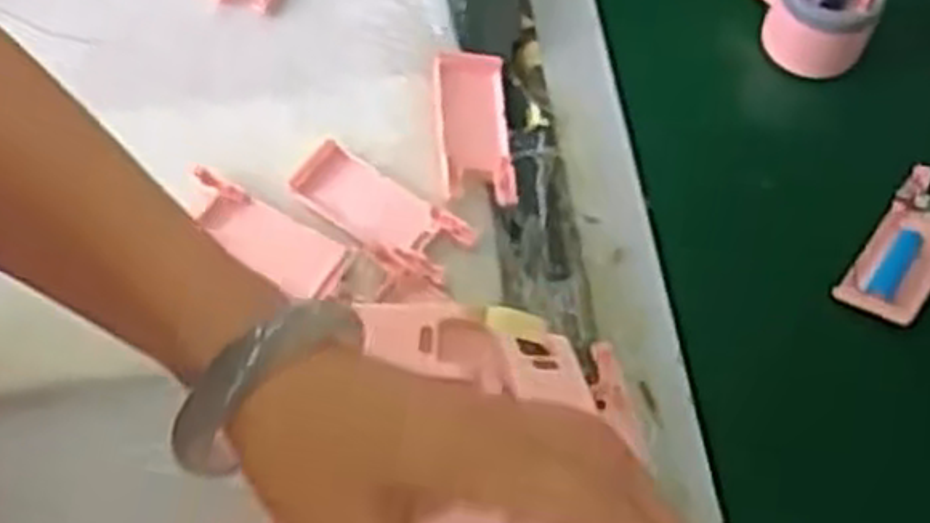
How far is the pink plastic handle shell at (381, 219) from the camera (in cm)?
62.6
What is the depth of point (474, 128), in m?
0.65
